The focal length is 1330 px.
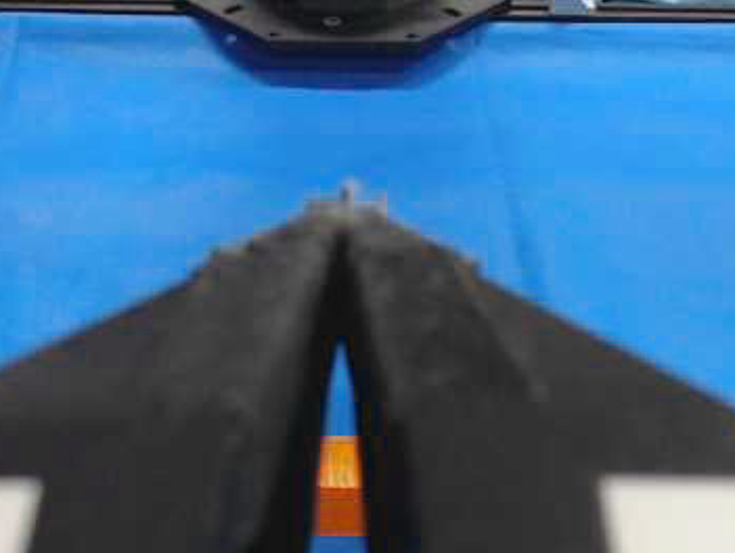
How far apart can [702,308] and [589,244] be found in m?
0.064

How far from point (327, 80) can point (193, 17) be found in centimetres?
10.9

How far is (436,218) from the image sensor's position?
0.645 m

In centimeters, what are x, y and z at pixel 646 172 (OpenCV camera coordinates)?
(14.2, -5.3, 68.4)

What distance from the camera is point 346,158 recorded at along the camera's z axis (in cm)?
68.7

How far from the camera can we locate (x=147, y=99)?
2.397 ft

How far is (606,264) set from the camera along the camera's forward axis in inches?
24.34

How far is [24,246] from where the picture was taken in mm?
616

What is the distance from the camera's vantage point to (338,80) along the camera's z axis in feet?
2.471

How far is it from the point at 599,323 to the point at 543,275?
3.9cm

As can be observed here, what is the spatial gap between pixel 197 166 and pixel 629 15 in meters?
0.305

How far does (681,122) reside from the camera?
72.8cm

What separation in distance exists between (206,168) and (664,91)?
0.268 m

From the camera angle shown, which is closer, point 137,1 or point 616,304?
point 616,304

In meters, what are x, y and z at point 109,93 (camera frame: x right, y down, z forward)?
(-0.143, -0.102, 0.734)

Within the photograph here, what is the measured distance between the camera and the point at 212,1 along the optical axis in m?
0.788

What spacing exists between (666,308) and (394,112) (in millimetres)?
206

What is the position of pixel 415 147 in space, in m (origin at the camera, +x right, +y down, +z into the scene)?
(0.025, -0.067, 0.697)

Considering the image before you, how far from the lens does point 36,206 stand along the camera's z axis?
25.31 inches
